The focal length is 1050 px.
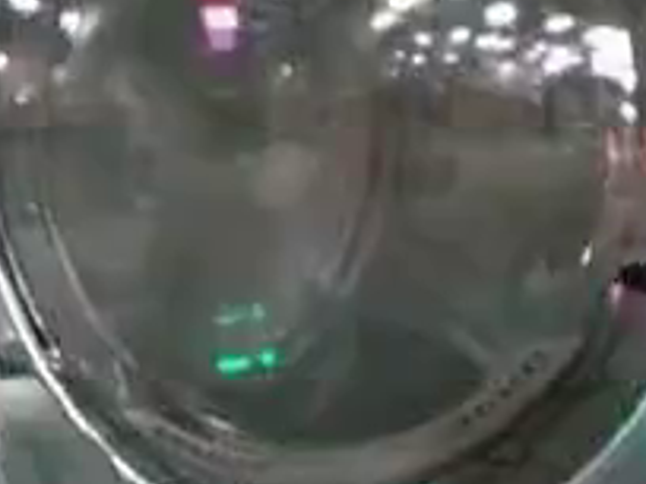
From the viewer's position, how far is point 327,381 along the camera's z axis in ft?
1.775

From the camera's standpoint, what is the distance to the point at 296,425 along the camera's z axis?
1.747 feet

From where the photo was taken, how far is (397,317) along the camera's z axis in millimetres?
557

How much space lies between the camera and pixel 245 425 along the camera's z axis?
523mm

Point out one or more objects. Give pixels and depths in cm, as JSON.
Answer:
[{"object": "door", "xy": [277, 83], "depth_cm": 52.4}]

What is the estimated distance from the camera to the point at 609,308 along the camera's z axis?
1.915 feet

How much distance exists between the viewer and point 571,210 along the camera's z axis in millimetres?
586

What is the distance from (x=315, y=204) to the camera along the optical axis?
0.537m

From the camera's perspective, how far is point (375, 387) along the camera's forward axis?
55.1 centimetres

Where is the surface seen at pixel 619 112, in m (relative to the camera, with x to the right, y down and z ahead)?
(0.170, -0.074, 0.586)

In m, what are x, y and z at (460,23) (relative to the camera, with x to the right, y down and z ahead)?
(0.075, -0.116, 0.554)
